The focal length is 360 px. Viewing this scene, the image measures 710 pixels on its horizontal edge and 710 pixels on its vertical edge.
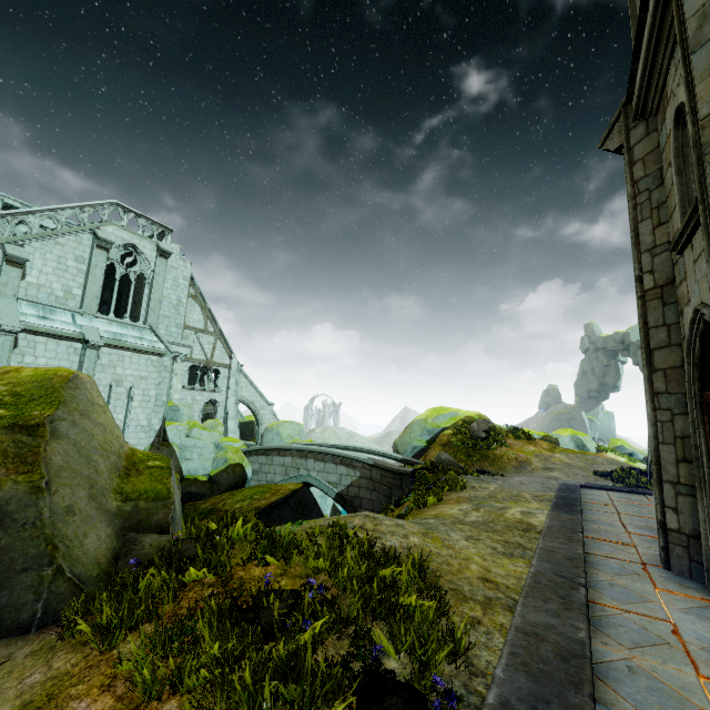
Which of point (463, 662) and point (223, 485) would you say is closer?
point (463, 662)

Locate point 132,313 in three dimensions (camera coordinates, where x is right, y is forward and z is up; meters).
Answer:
(-14.27, 22.78, 2.67)

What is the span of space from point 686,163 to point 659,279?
185cm

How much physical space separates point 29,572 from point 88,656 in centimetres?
152

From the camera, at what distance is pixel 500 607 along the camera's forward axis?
465cm

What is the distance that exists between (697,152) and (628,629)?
5.34 m

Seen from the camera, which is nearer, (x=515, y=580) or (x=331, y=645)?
(x=331, y=645)

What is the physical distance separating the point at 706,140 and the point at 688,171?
268cm

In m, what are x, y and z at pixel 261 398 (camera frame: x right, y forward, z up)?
(-8.57, 32.47, -4.01)

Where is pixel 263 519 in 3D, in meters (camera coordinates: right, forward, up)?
(-2.02, 7.84, -3.64)

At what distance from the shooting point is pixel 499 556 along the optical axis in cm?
633

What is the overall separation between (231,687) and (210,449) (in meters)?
20.2

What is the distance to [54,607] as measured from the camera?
4.22m

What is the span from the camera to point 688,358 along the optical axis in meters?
5.44

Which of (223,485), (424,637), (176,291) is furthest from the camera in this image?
(176,291)

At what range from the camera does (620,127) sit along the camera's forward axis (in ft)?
24.3

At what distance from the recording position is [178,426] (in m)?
21.2

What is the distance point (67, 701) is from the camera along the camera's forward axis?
3055 mm

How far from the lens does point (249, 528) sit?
5875mm

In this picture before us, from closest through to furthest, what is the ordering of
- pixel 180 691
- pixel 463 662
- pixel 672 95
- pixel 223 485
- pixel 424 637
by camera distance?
pixel 180 691
pixel 463 662
pixel 424 637
pixel 672 95
pixel 223 485

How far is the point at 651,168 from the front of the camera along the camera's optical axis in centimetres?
671

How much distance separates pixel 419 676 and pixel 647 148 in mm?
9240

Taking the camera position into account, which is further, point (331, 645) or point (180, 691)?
point (331, 645)
